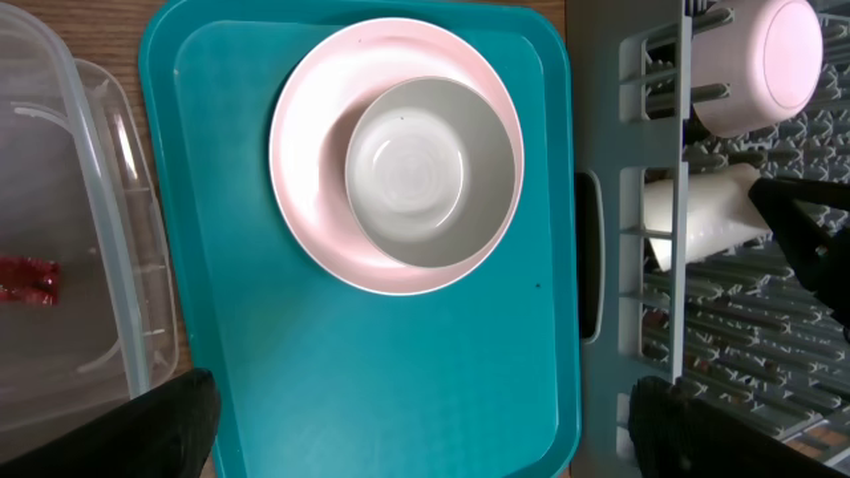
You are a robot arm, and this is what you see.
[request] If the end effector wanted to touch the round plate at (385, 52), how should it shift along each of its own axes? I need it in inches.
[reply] Roughly 1.1 inches left, 2.3 inches up and 9.8 inches forward.
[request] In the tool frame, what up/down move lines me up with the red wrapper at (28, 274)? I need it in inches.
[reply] The up/down move of the end effector in its own frame that lines it up with the red wrapper at (28, 274) is 1.6 inches down.
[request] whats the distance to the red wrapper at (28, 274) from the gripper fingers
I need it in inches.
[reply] 9.4 inches.
